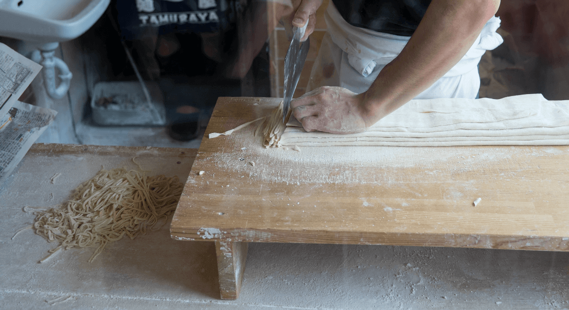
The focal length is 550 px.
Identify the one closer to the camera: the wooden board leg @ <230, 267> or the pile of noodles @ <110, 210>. The wooden board leg
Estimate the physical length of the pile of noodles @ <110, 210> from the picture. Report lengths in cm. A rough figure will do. 24 centimeters
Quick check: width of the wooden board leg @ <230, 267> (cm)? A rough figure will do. 3 centimeters
